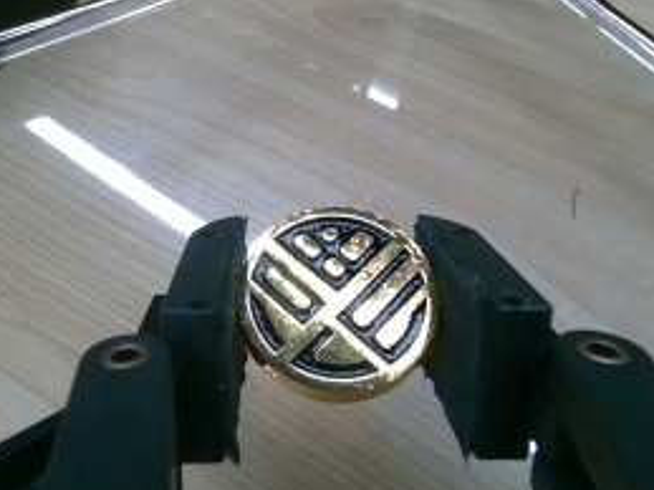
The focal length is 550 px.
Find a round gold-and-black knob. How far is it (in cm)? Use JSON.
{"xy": [337, 301], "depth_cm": 8.8}
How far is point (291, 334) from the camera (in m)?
0.086
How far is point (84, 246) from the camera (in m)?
0.167
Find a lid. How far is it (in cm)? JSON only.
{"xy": [506, 79], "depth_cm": 18.9}
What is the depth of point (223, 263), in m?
0.084
